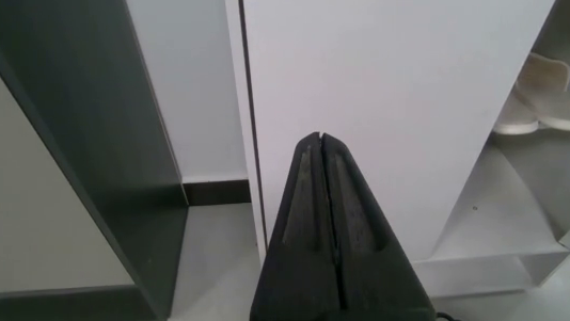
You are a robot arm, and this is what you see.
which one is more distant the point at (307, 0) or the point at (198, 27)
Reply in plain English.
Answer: When the point at (307, 0) and the point at (198, 27) are compared by camera distance, the farther is the point at (198, 27).
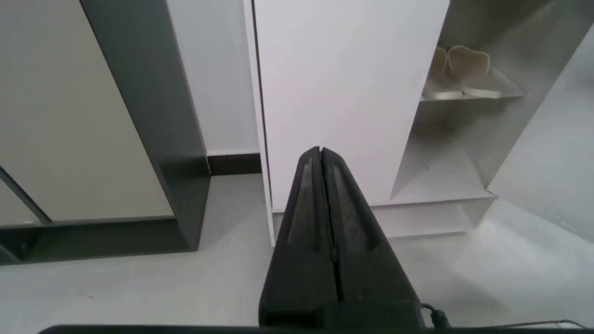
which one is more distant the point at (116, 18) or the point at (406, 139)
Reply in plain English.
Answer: When the point at (116, 18) and the point at (406, 139) are compared by camera distance, the farther is the point at (406, 139).
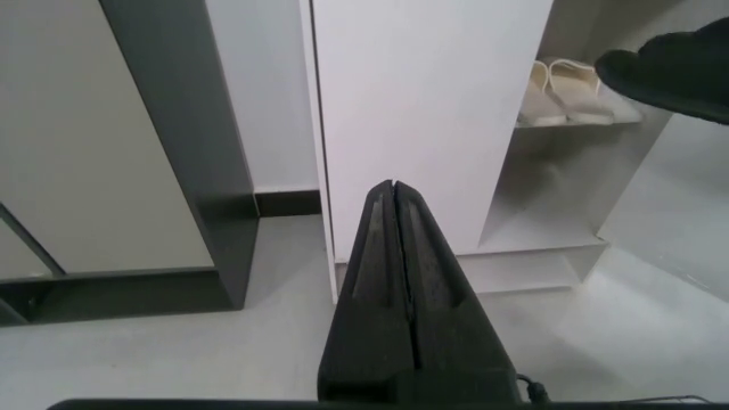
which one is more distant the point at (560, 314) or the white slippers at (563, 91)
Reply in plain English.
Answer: When the point at (560, 314) and the white slippers at (563, 91) are compared by camera distance, the farther is the point at (560, 314).
